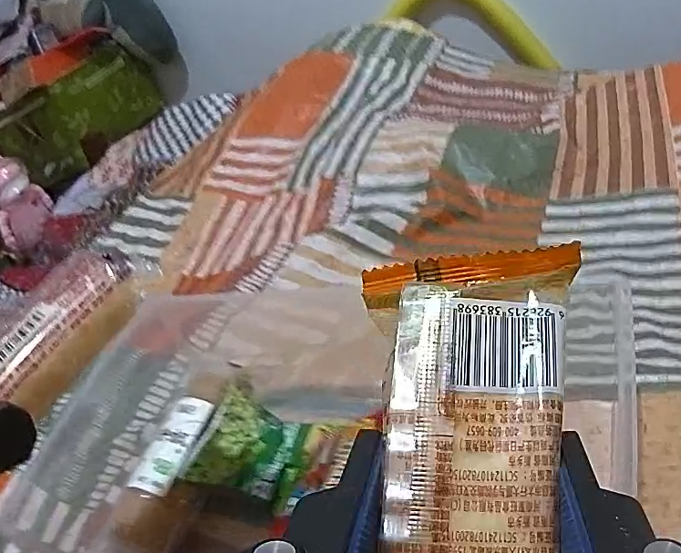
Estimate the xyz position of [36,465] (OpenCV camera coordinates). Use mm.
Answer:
(-217, 122, 334)

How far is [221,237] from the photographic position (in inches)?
24.50

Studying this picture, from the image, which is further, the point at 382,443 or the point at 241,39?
the point at 241,39

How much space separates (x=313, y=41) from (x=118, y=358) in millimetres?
1401

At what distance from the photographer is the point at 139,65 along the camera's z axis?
169.1 cm

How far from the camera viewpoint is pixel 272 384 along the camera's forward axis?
333mm

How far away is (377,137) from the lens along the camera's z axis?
0.59 meters

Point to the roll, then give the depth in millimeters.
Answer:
(42,321), 159 millimeters

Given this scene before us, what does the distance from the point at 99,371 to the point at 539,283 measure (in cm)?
34.9

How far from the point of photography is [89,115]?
4.974 ft

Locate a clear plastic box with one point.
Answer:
(261,421)

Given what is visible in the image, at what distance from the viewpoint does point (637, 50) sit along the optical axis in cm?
127.6

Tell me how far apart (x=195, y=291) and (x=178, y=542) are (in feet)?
1.18

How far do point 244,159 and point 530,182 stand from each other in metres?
0.35

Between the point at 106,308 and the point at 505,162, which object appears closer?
the point at 106,308

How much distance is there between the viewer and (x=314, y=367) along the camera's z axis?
33.3 centimetres

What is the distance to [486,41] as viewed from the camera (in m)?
1.41

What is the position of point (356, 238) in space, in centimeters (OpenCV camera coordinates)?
(1.4, -3.3, 48.4)

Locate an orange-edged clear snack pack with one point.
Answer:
[475, 439]

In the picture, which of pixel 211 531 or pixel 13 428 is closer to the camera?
pixel 13 428
